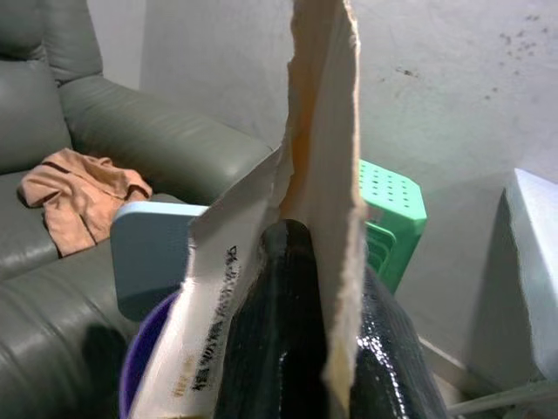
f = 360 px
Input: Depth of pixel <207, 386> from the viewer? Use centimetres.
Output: 10.4 cm.
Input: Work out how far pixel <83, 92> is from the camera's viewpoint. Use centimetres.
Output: Close to 90.2 cm.
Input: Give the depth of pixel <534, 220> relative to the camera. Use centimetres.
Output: It's about 55.9 cm away.
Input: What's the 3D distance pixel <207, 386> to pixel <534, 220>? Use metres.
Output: Approximately 0.620 m.
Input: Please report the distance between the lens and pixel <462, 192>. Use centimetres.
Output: Roughly 100.3 cm from the viewpoint.
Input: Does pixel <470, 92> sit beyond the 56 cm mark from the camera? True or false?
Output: True
